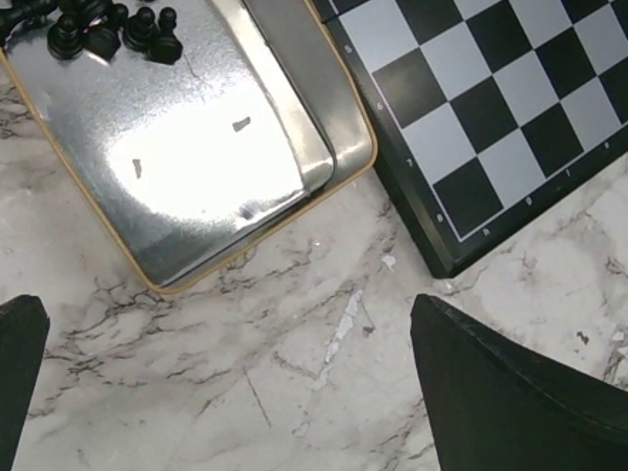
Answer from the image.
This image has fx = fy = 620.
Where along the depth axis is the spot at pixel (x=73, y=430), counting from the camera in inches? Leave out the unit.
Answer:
10.3
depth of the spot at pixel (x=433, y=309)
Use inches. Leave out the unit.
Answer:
5.4
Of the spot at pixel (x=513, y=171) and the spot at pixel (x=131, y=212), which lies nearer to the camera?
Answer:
spot at pixel (x=131, y=212)
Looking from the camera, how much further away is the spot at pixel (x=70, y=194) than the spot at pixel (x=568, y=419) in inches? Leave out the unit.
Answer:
7.3
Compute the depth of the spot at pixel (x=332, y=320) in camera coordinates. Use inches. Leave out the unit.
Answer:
12.2
